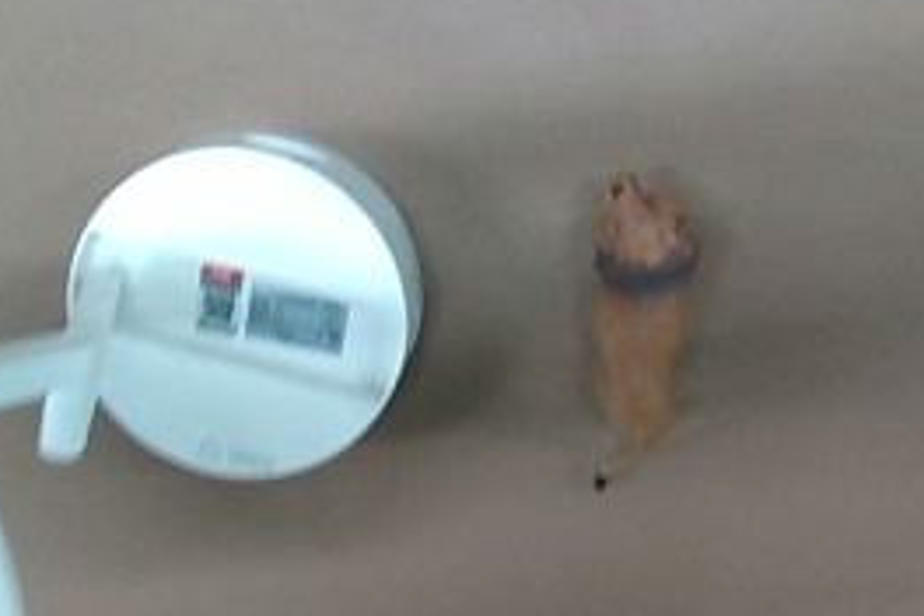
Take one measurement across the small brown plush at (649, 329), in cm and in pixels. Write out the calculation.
Actual size: about 2.9 cm
Endpoints: (598, 330), (689, 329)
Size in the image = sqrt((689 - 598)^2 + (330 - 329)^2) = 91 px
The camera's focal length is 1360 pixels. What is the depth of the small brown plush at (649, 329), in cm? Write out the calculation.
Depth = focal length * actual size / size in the image = 1360 * 2.9 / 91 = 43.3 cm
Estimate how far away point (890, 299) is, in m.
0.482
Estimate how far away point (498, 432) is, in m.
0.503
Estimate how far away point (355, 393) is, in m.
0.469
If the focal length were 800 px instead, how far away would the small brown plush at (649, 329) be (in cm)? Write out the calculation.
Depth = focal length * actual size / size in the image = 800 * 2.9 / 91 = 25.5 cm
